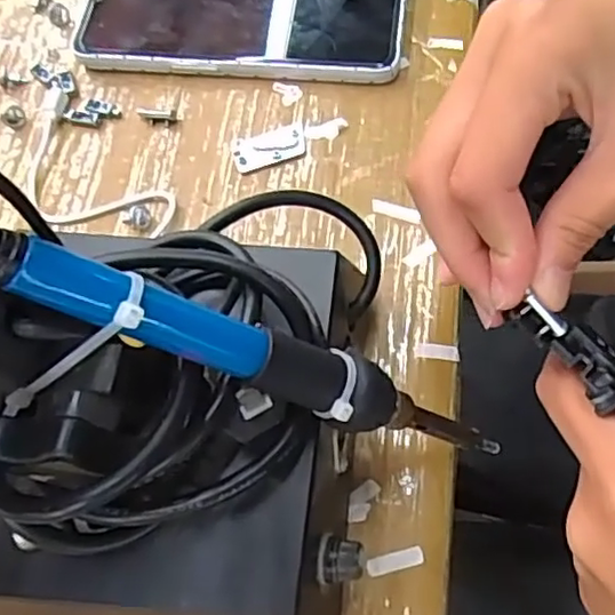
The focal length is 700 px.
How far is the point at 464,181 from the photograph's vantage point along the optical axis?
17.5 cm

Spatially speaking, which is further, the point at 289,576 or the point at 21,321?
the point at 289,576

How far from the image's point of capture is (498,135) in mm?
167

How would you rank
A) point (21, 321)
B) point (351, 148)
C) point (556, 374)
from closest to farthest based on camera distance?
point (21, 321) → point (556, 374) → point (351, 148)

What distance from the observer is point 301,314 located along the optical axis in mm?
225

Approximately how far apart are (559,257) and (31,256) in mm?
133

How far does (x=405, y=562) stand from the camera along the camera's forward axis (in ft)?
0.856

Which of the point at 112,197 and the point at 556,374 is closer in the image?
the point at 556,374

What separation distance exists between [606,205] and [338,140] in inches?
6.93

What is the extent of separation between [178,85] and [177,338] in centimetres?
21.4

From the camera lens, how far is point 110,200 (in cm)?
33.7

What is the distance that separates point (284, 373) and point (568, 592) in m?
0.307

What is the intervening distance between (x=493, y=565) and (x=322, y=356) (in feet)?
0.911

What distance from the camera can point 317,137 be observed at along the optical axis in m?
0.331

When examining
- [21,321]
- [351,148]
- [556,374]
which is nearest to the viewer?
[21,321]

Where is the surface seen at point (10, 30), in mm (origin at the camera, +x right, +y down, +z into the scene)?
(-157, -150, 386)

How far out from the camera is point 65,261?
16.6cm

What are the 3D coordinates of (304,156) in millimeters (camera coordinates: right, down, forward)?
(-1, -72, 329)

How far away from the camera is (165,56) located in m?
0.349

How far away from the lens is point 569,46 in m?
0.157

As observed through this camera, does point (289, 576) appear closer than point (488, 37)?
No

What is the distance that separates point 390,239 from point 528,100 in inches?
5.88

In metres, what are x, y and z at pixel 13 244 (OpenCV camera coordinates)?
(-0.062, -0.014, 0.158)
